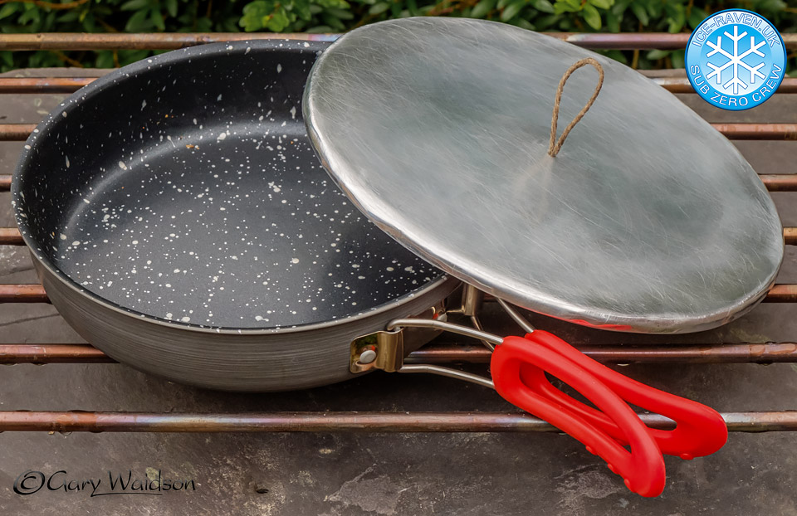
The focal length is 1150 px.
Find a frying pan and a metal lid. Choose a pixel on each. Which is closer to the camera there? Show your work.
Frying pan: pixel (276, 250), depth ≈ 53.8 cm
Metal lid: pixel (529, 203), depth ≈ 43.3 cm
Comparison: 43.3 < 53.8
Closer: metal lid
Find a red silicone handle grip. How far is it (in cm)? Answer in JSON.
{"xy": [612, 414], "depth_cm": 39.2}
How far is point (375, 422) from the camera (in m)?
0.439
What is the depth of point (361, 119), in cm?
45.3
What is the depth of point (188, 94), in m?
0.601
